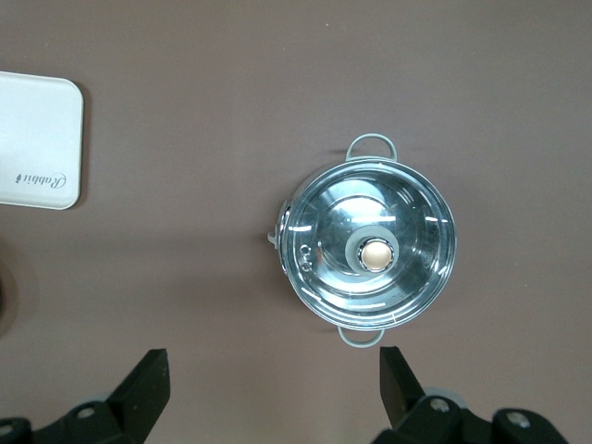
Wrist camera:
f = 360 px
How far is the lidded steel pot at pixel (368, 246) beyond where the jaws currently end, along the gripper axis? Tell me briefly.

That'd be 27.8 cm.

